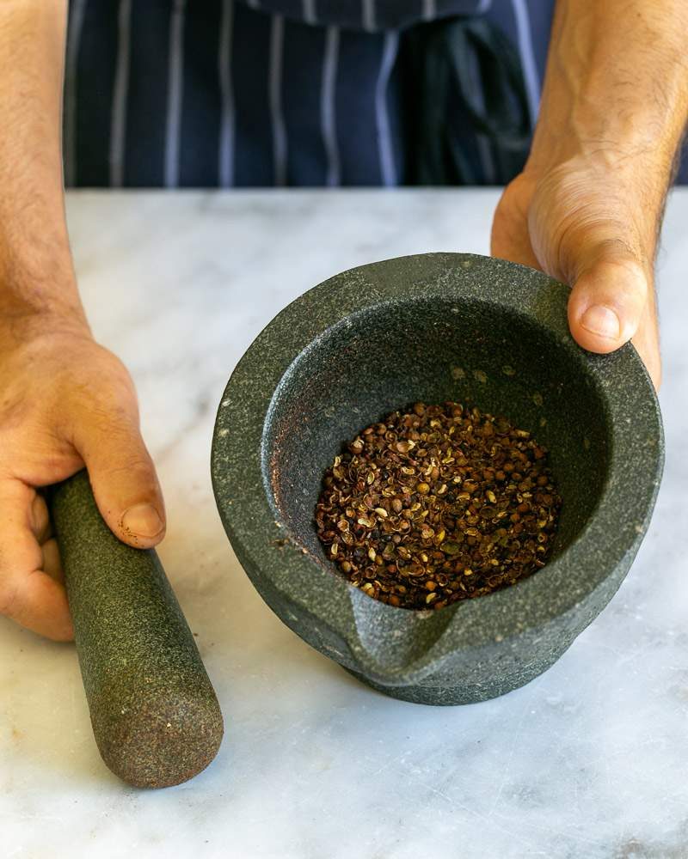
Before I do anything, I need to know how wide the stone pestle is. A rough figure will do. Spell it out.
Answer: Four centimetres.
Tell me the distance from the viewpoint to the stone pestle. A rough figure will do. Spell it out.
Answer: Sixty-one centimetres.
